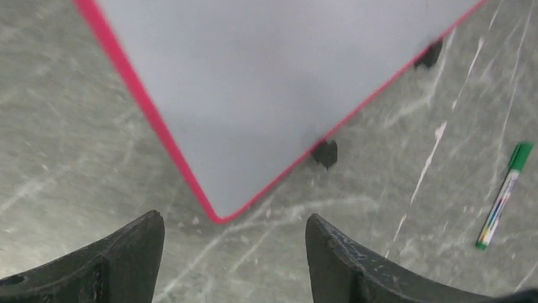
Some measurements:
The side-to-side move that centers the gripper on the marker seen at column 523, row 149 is 0.33 m right.
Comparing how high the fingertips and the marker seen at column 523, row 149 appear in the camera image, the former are lower.
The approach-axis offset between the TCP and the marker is 0.20 m.
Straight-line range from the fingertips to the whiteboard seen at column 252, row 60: 0.08 m.
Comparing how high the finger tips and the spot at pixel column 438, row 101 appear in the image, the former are lower.
